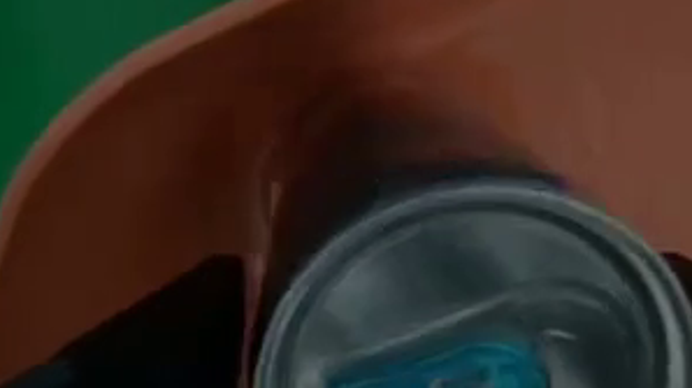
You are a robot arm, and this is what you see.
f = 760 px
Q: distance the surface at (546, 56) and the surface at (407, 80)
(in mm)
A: ~41 mm
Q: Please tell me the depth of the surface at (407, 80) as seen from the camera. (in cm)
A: ~21.2 cm
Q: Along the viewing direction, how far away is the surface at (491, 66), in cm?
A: ~21.3 cm
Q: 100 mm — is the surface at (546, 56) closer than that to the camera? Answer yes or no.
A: no
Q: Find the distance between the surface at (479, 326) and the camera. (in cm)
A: ~9.1 cm
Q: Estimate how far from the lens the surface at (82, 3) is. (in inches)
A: ~8.2 in
